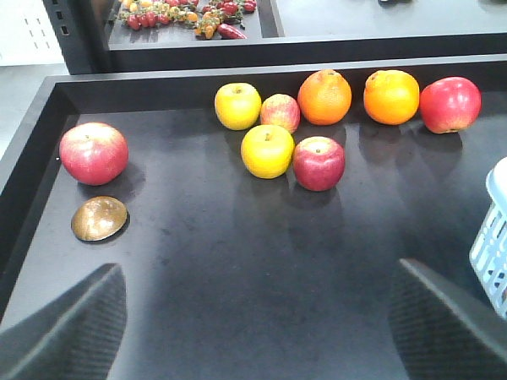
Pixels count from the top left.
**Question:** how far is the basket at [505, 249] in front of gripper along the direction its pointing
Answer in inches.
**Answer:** 10.8 inches

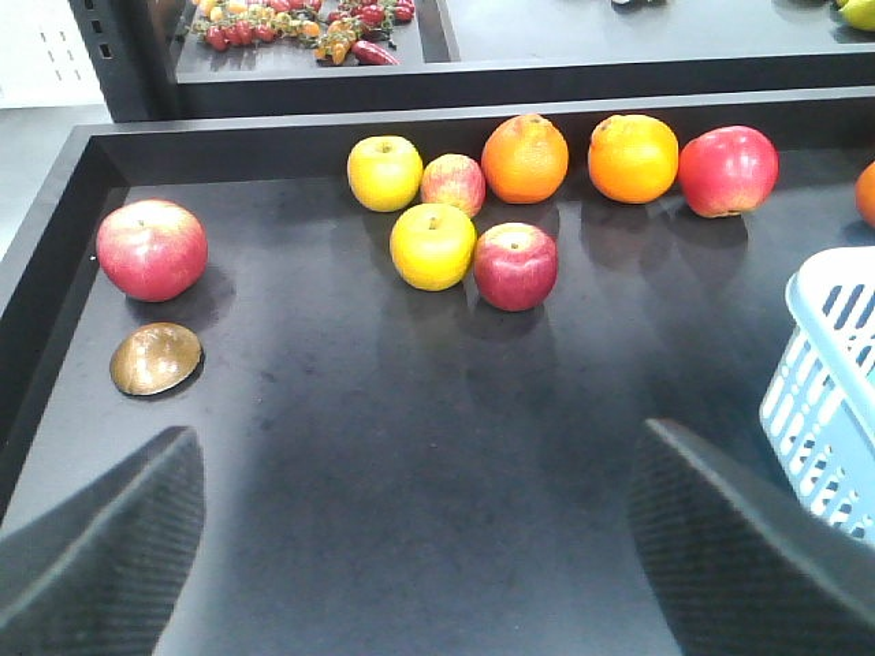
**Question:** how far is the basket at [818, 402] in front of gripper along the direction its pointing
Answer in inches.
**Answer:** 10.9 inches

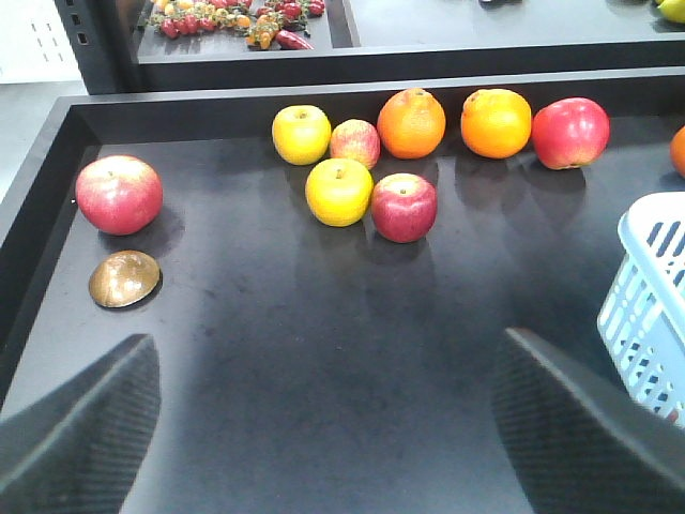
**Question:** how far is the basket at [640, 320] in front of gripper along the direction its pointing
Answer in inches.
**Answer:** 10.8 inches

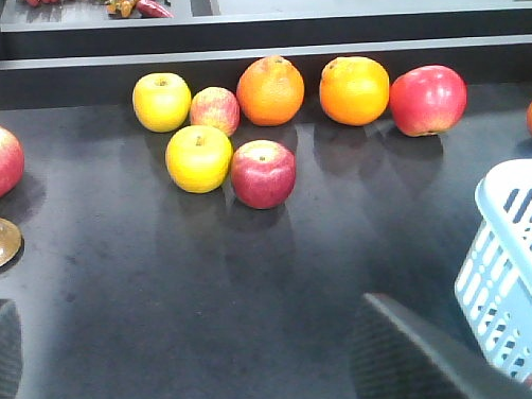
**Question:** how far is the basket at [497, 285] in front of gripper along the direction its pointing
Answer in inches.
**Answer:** 10.8 inches

